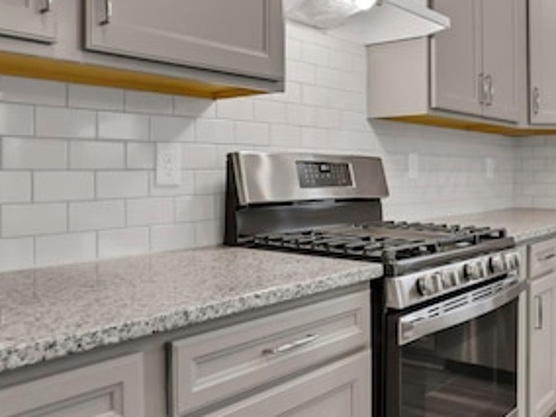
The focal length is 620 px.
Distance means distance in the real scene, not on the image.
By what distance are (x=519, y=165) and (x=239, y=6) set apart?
8.50ft

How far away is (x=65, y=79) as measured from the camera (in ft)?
5.46

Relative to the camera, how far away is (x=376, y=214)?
254 centimetres

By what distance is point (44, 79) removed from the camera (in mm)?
1662

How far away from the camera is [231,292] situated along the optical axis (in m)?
1.28

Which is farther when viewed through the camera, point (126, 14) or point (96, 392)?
point (126, 14)

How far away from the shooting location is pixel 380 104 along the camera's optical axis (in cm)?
259

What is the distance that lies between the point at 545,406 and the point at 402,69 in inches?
61.7

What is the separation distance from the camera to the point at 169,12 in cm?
153

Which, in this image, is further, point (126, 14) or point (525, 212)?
point (525, 212)

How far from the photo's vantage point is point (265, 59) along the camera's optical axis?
1741 mm

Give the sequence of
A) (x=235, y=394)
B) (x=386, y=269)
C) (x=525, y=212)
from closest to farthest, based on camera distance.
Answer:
(x=235, y=394) < (x=386, y=269) < (x=525, y=212)

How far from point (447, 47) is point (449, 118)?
0.31 metres

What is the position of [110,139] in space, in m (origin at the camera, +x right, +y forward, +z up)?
(-0.44, 1.81, 0.19)

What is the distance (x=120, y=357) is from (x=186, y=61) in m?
0.76

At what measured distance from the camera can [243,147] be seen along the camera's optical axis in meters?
2.14

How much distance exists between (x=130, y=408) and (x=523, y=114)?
2.54 metres

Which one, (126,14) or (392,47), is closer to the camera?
(126,14)

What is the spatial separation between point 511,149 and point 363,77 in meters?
1.54

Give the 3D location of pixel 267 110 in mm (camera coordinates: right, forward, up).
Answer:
(-28, 2215, 348)

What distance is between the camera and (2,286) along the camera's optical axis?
1.42 meters

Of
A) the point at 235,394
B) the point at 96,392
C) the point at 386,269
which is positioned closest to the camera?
the point at 96,392

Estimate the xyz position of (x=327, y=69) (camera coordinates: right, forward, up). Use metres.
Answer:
(0.21, 2.45, 0.56)
